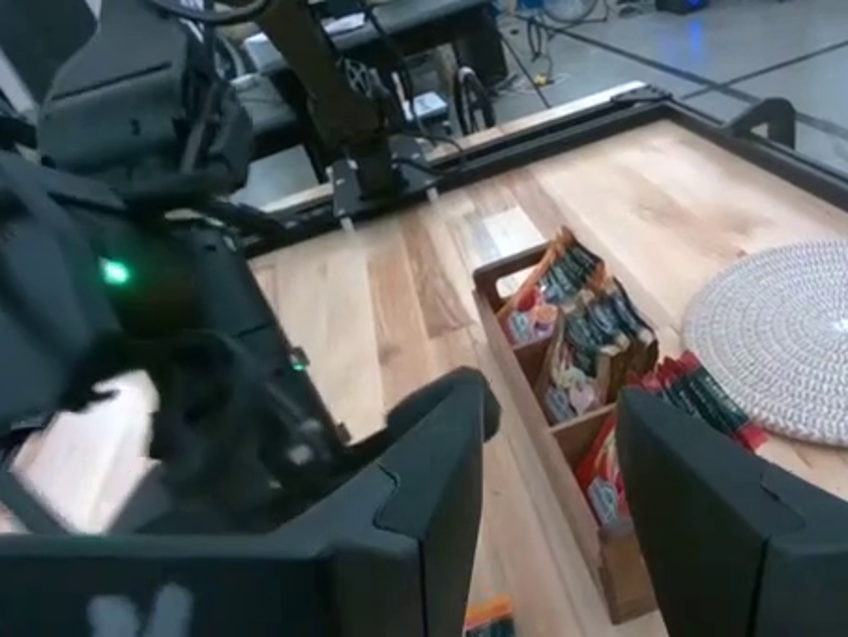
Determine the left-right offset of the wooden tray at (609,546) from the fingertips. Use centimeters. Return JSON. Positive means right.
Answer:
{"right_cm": 3.8}
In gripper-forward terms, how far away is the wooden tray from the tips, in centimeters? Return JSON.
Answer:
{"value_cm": 10.4}
